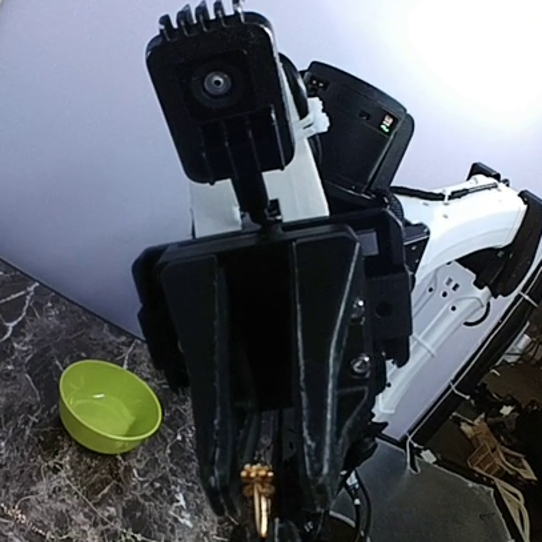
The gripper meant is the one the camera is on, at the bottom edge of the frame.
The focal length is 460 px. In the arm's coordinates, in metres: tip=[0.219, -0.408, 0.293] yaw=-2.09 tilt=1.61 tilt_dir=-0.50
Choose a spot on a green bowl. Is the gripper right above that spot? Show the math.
Green bowl: pixel (109, 409)
Spot straight below the gripper: below the image
Gap right in the image ≈ -0.045 m
Gap up in the image ≈ 0.339 m
Image right, in the arm's axes = (cos(yaw), sin(yaw)) = (cos(-2.09), sin(-2.09)) = (-0.496, -0.868)
Image up, in the arm's axes = (-sin(yaw), cos(yaw)) = (0.868, -0.496)
Move = gap right · image right + gap up · image up = -0.045 · (-0.496, -0.868) + 0.339 · (0.868, -0.496) = (0.317, -0.129) m
Goal = tip + move = (0.219, -0.408) + (0.317, -0.129) = (0.536, -0.537) m
Distance to move = √(0.317² + (-0.129)²) = 0.342 m
Lined up (within 0.02 m)? 0.342 ≥ 0.02, so no
